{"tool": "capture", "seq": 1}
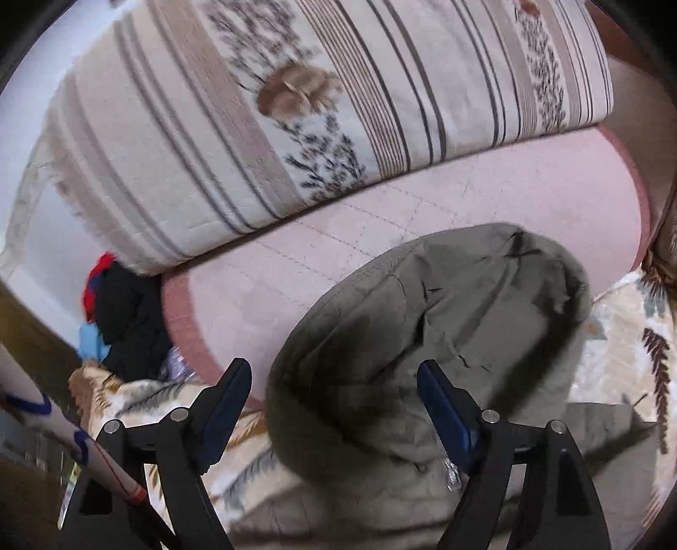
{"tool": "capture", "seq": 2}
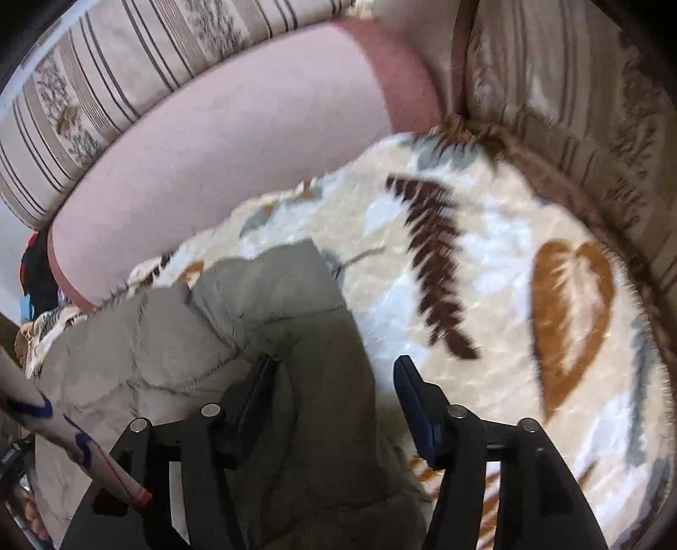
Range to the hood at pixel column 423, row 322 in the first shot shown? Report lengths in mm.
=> around 169mm
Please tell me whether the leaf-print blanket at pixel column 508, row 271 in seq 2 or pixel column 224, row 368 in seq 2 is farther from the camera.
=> the leaf-print blanket at pixel column 508, row 271 in seq 2
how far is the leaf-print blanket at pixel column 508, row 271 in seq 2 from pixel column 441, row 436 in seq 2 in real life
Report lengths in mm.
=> around 166mm
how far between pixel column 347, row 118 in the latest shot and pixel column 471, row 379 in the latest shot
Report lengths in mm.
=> around 312mm
